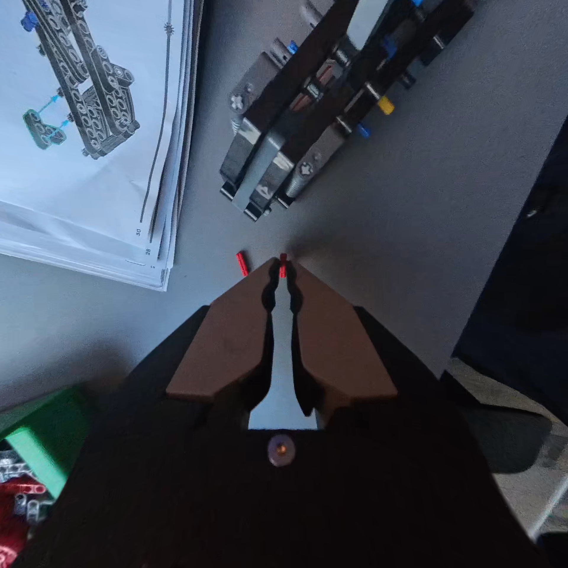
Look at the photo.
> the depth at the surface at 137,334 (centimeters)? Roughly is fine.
17 cm
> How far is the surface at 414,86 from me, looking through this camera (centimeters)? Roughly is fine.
14 cm
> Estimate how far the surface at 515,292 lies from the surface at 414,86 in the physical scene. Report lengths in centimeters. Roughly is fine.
21 cm
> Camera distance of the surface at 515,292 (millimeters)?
227 mm
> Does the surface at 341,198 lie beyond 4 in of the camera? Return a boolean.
true
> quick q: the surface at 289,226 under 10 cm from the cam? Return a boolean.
false
